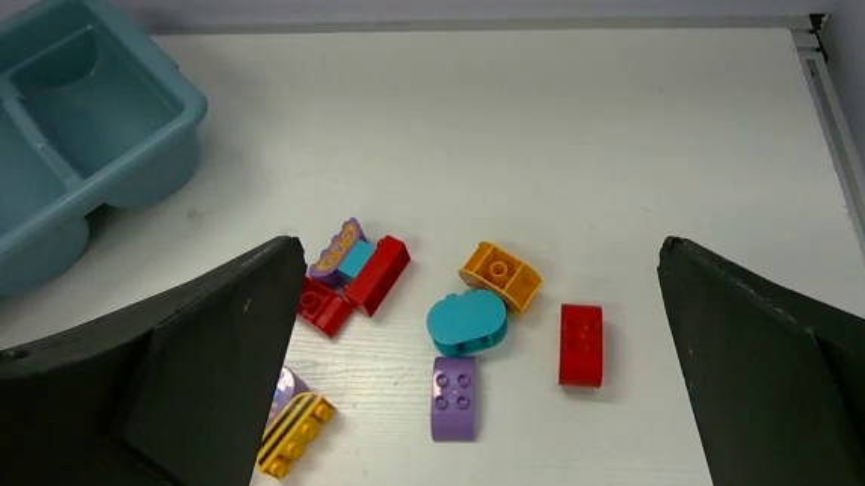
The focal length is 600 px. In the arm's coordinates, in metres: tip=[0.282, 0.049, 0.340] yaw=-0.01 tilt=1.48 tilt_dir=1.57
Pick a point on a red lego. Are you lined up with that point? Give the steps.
Red lego: pixel (581, 320)
Going straight down, the gripper lands at: (521, 471)
Error right in the image ≈ 0.050 m
Error up in the image ≈ 0.098 m
Image right, in the arm's axes = (cos(yaw), sin(yaw)) = (cos(-0.01), sin(-0.01)) = (1.000, -0.010)
Image up, in the arm's axes = (-sin(yaw), cos(yaw)) = (0.010, 1.000)
Move = error right · image right + error up · image up = 0.050 · (1.000, -0.010) + 0.098 · (0.010, 1.000) = (0.051, 0.098) m
Target = tip + move = (0.282, 0.049) + (0.051, 0.098) = (0.333, 0.147) m
Length of the move = √(0.051² + 0.098²) = 0.110 m
Lined up (within 0.02 m)? 0.110 ≥ 0.02, so no
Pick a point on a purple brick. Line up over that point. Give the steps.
Purple brick: pixel (455, 373)
Going straight down, the gripper lands at: (521, 471)
Error right in the image ≈ -0.048 m
Error up in the image ≈ 0.066 m
Image right, in the arm's axes = (cos(yaw), sin(yaw)) = (cos(-0.01), sin(-0.01)) = (1.000, -0.010)
Image up, in the arm's axes = (-sin(yaw), cos(yaw)) = (0.010, 1.000)
Move = error right · image right + error up · image up = -0.048 · (1.000, -0.010) + 0.066 · (0.010, 1.000) = (-0.047, 0.066) m
Target = tip + move = (0.282, 0.049) + (-0.047, 0.066) = (0.235, 0.115) m
Length of the move = √((-0.047)² + 0.066²) = 0.081 m
Already lined up (within 0.02 m)? 0.081 ≥ 0.02, so no
